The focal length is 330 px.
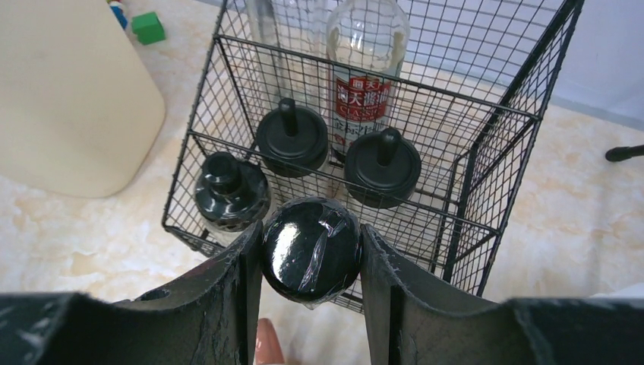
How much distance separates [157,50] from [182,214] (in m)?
0.308

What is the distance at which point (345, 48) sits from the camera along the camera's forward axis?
0.243 meters

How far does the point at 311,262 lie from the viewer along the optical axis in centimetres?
12.1

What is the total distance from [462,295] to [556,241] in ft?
1.285

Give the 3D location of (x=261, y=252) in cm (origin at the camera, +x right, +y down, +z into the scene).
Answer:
(-2.3, 2.6, 12.5)

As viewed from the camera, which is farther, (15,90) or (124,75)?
(124,75)

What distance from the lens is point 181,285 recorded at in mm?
81

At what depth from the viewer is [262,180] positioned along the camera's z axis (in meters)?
0.260

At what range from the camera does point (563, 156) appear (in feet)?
1.405

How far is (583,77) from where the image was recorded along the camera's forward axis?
454 mm

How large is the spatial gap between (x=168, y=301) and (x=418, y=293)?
0.177 ft

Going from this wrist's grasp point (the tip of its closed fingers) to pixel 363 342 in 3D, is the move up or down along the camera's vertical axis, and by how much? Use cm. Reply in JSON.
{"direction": "down", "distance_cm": 14.2}

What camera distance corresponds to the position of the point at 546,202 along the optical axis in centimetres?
40.0

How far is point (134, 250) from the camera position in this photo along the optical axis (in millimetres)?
390

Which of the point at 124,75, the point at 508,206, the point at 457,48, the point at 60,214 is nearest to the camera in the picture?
the point at 508,206

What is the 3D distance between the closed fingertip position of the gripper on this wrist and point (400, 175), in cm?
13.3

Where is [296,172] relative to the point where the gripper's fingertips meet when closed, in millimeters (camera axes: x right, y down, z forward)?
(-18, -31, 130)

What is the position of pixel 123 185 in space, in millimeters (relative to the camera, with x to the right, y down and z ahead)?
(-255, 0, 418)

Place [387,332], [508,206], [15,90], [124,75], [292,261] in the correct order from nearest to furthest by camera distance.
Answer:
[387,332]
[292,261]
[508,206]
[15,90]
[124,75]

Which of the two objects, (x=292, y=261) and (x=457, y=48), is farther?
(x=457, y=48)

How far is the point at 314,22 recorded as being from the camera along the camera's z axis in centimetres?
23.8

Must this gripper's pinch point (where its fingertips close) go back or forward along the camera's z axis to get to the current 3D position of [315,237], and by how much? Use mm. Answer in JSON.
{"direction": "back", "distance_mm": 25}

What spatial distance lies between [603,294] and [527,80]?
0.253 metres

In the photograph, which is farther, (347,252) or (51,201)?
(51,201)

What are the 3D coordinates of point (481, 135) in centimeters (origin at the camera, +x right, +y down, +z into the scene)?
(18.2, -5.6, 37.4)

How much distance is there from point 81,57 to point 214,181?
0.719ft

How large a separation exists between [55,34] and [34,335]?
35.3 cm
